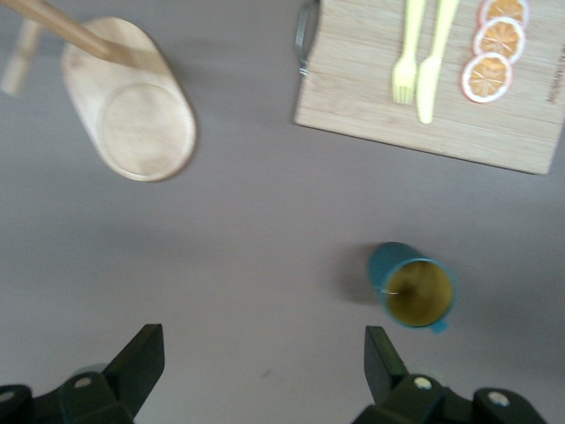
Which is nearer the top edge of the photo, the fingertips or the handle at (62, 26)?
The handle at (62, 26) is nearer the top of the photo than the fingertips.
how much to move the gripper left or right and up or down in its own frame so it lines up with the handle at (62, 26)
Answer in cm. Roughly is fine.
You'd move 22 cm left and 24 cm up.
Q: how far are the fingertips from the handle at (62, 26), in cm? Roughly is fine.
Around 39 cm, I'd say.
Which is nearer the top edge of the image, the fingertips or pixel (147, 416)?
The fingertips are nearer the top of the image than pixel (147, 416).
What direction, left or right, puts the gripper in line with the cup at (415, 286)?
Right, I think.
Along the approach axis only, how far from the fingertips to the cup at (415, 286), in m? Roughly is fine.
Estimated 0.29 m.
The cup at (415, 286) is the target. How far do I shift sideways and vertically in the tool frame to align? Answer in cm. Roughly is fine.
Go 18 cm right and 6 cm down.
